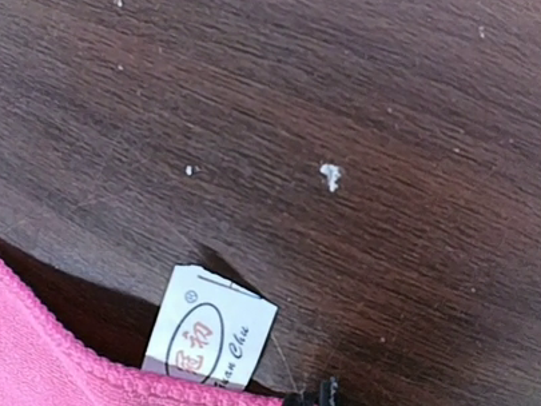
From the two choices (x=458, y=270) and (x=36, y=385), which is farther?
(x=36, y=385)

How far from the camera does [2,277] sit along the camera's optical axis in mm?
115

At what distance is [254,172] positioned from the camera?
0.100 metres

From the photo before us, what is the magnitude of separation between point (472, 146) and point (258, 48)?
52 millimetres

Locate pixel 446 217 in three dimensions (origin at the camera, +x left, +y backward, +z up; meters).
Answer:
(-0.038, -0.092, -0.003)

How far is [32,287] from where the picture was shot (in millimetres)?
115

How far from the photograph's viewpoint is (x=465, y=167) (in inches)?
3.56

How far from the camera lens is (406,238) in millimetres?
94

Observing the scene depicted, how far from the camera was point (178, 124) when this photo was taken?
10.3cm

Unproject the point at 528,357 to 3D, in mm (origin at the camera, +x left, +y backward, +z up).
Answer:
(-60, -91, -38)

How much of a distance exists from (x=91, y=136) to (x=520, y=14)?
107mm

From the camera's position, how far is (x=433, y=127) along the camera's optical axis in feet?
0.300

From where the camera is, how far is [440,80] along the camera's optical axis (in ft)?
0.297

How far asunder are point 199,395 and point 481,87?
0.097 metres

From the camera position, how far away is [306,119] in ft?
0.317

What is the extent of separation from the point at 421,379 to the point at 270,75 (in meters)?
0.078

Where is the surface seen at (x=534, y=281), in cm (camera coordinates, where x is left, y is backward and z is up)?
(-5.9, -8.9, -1.9)

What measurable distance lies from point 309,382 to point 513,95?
80mm

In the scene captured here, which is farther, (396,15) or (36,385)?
(36,385)

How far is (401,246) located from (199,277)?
1.82 inches
